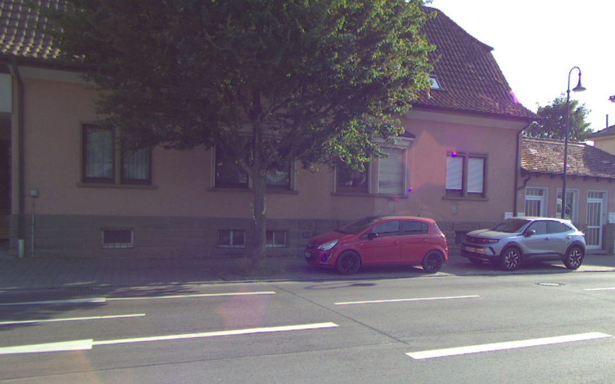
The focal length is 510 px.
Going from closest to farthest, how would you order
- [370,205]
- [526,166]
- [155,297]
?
1. [155,297]
2. [370,205]
3. [526,166]

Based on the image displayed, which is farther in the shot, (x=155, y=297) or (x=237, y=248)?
(x=237, y=248)

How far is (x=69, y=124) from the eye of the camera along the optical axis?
14216 millimetres

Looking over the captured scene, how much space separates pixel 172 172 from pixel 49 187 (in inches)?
120

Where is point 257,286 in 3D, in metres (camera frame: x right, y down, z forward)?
(-0.98, 1.84, 10.27)

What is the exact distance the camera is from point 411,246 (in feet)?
43.9

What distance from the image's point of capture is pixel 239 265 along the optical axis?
12.7 meters

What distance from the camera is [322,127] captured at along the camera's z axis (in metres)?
13.4

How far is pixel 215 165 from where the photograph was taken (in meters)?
15.7

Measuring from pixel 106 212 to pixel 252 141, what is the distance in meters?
4.85

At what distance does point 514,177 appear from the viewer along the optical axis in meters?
18.6

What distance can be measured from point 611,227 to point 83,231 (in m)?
19.6

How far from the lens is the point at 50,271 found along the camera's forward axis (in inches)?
455

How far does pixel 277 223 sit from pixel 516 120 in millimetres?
9595

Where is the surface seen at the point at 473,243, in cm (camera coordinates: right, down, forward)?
(491, 146, 1455)

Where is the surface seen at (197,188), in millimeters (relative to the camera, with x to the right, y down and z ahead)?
(-3154, -94, 15174)

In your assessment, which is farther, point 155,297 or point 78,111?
point 78,111

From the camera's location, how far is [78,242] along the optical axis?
14.2m

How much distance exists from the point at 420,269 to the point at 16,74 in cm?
1137

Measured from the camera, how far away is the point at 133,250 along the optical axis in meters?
14.6

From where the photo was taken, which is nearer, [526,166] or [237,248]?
[237,248]

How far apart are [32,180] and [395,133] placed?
411 inches

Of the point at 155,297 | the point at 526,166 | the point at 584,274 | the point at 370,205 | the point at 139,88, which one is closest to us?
the point at 155,297
